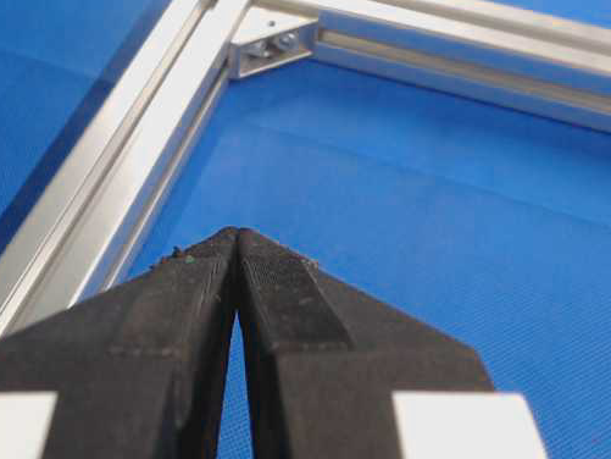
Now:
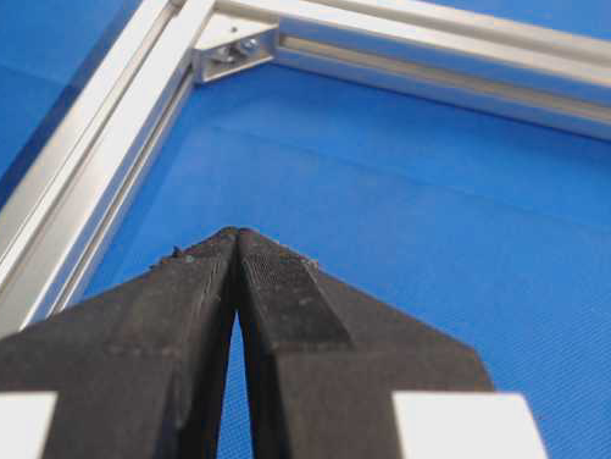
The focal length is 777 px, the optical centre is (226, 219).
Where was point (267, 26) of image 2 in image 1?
[307, 20]
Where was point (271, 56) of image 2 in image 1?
[309, 52]
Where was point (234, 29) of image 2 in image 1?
[272, 23]
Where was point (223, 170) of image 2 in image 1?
[259, 169]
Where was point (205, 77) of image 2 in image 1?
[241, 73]
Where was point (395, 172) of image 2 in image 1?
[437, 175]
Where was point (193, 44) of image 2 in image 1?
[229, 38]
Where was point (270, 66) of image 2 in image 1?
[308, 62]
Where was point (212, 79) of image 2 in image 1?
[248, 75]
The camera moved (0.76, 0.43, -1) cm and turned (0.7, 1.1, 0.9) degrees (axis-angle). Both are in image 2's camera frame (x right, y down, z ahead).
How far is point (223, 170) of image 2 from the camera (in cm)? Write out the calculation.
Match in image 1: (259, 169)
Lens distortion: small
Corrected for the turn = (259, 169) rotated by (-0.7, -1.1, -0.9) degrees = (243, 178)
Disparity in x = 243 - 223 = 20 px
Pixels from centre = 243 - 226 = 17 px
Depth = (focal length × move right - pixels from centre × move ahead) / disparity = (777 × 0.76 - 17 × (-1)) / 20 = (590.52 - (-17)) / 20 = 607.52 / 20 = 30.4 cm
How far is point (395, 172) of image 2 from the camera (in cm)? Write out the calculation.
Match in image 1: (437, 175)
Lens distortion: small
Corrected for the turn = (437, 175) rotated by (-0.7, -1.1, -0.9) degrees = (420, 182)
Disparity in x = 420 - 395 = 25 px
Pixels from centre = 420 - 226 = 194 px
Depth = (focal length × move right - pixels from centre × move ahead) / disparity = (777 × 0.76 - 194 × (-1)) / 25 = (590.52 - (-194)) / 25 = 784.52 / 25 = 31.4 cm
